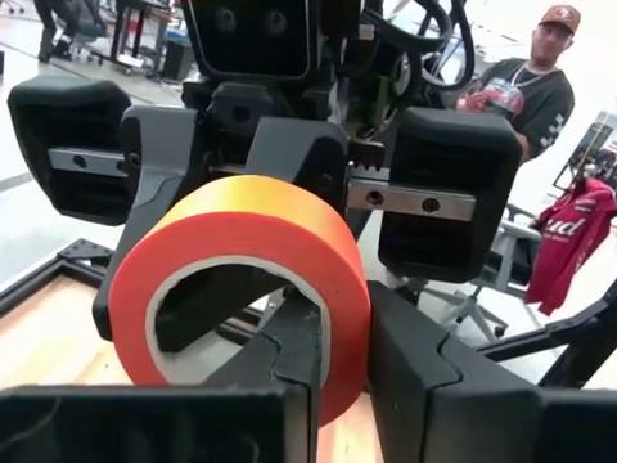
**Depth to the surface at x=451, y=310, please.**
About 2827 millimeters.

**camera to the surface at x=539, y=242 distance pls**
Its depth is about 2156 millimeters.

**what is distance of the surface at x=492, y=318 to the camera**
Somewhere near 2773 millimeters.

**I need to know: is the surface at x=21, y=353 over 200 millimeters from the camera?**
Yes.

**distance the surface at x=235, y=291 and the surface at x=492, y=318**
I get 2982 millimeters.

